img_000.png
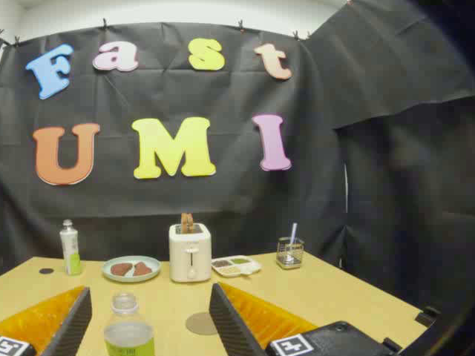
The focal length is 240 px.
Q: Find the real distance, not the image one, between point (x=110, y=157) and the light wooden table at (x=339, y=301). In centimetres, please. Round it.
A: 98 cm
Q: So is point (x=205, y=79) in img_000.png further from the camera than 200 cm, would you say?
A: no
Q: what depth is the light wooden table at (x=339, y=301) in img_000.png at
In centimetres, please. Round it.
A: 48 cm
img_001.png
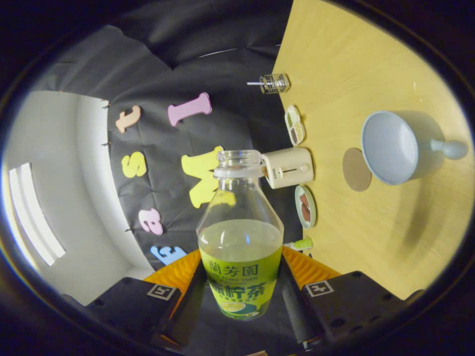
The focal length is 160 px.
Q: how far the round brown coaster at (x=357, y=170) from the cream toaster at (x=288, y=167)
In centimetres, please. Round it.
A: 25 cm
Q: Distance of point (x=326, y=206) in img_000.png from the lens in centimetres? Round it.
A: 117 cm
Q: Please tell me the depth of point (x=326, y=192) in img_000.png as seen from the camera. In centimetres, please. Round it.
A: 118 cm
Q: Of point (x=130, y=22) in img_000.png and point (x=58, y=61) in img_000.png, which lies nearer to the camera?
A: point (x=58, y=61) in img_000.png
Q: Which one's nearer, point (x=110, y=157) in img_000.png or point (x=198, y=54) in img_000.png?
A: point (x=110, y=157) in img_000.png
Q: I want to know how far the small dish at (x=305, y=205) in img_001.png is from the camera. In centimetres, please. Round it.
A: 63 cm
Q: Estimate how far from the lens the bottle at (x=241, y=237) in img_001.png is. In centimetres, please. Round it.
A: 9 cm
